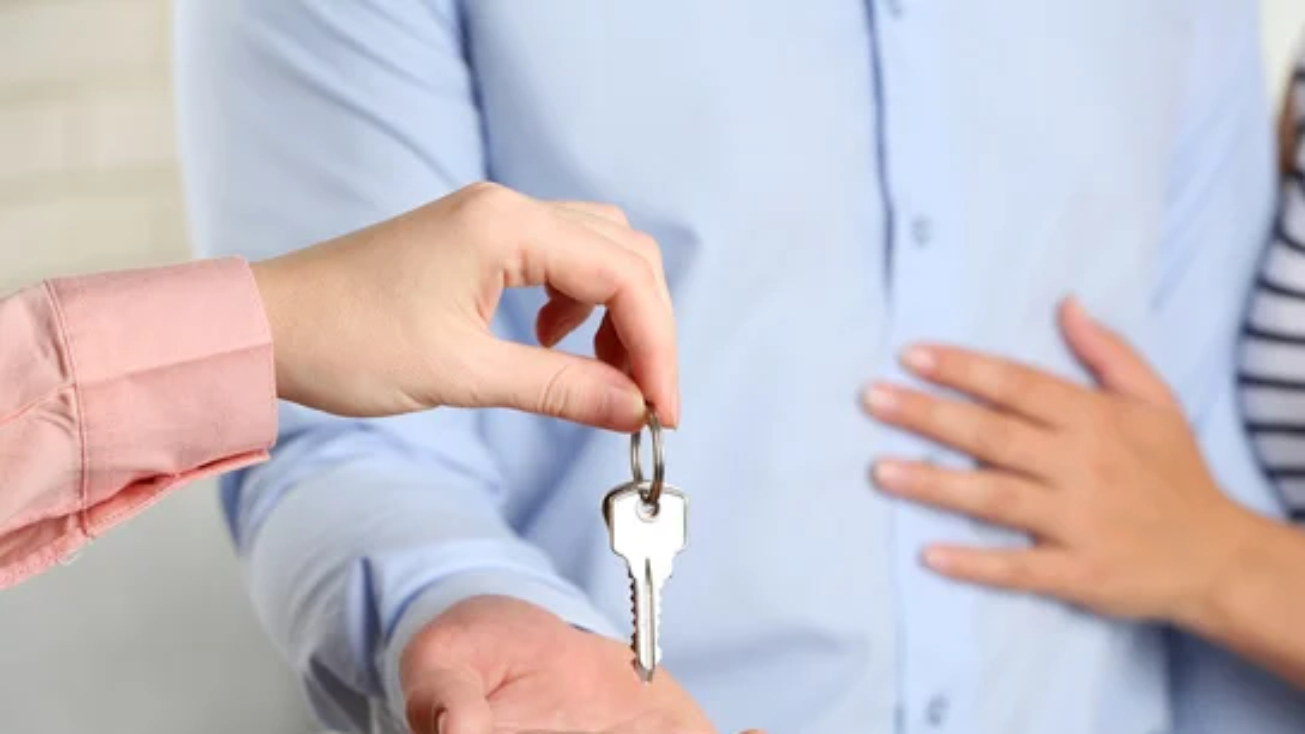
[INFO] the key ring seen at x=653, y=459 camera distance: 0.81 m.
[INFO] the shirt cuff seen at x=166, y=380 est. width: 0.07 m.
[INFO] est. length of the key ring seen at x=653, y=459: 0.03 m.
